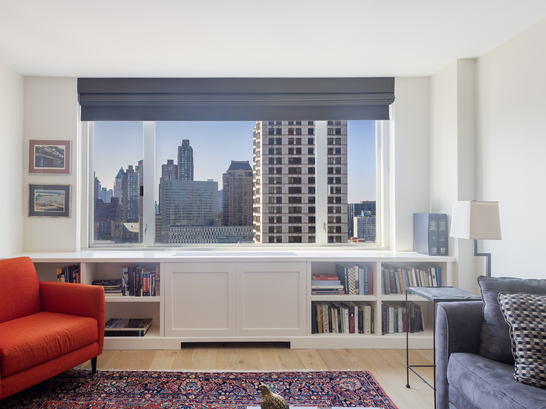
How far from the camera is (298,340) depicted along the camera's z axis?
325 cm

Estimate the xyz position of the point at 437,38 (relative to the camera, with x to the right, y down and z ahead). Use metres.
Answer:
(1.21, -1.25, 2.88)

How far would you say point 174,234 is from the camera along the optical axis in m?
3.74

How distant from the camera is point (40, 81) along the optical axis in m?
3.29

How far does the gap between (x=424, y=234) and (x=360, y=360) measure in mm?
1283

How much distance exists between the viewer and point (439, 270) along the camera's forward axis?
352 cm

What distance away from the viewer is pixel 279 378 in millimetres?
2661

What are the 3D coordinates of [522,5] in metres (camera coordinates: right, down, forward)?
(1.53, -1.24, 2.44)

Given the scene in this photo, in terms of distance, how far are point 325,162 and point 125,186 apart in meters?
2.11

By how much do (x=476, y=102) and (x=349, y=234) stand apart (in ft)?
5.38

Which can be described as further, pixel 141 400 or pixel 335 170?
pixel 335 170

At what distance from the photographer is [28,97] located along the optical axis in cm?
327

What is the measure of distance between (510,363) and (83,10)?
10.3 feet

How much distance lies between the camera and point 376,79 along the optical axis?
3704 mm

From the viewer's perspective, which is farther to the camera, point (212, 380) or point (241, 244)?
point (241, 244)

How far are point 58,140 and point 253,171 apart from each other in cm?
197

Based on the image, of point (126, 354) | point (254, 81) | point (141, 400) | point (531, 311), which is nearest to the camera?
point (531, 311)

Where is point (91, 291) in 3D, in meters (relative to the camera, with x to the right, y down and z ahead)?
(-1.31, 0.63, 2.52)

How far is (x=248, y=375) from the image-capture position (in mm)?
2688

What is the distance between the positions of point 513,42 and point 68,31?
3.26 m

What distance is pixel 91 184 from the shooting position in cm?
360

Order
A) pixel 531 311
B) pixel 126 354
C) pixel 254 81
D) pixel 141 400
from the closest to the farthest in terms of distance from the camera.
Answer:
pixel 531 311
pixel 141 400
pixel 126 354
pixel 254 81

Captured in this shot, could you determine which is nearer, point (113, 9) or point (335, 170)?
point (113, 9)
